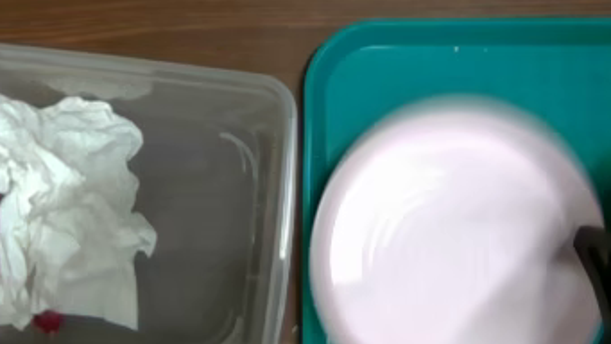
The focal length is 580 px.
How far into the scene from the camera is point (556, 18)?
0.398 metres

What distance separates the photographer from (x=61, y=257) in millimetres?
313

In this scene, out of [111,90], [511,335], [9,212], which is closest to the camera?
[9,212]

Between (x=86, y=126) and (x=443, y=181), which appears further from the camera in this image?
(x=443, y=181)

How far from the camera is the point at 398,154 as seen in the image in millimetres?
374

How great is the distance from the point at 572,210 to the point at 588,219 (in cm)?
1.1

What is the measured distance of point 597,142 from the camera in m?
0.399

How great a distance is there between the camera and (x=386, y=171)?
1.229ft

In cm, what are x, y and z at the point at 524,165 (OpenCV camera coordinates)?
(13.8, -0.4, 38.0)

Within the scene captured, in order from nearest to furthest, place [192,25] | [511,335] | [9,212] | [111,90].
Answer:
[9,212]
[111,90]
[511,335]
[192,25]

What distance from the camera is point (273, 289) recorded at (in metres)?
0.288

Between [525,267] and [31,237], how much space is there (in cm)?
29.9

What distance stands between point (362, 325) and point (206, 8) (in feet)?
0.777

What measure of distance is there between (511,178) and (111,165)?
0.254 metres

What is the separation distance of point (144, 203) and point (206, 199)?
0.138ft

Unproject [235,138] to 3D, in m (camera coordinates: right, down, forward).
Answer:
(-0.047, -0.022, 0.388)

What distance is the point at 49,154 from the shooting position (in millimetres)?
324

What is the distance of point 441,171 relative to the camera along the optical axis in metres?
0.380

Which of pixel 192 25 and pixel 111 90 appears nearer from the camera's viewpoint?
pixel 111 90

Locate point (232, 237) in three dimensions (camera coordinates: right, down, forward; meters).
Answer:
(-0.049, 0.043, 0.383)

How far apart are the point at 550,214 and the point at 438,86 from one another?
10.8 cm

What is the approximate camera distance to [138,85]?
12.91 inches

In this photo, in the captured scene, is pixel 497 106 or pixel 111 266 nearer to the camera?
pixel 111 266
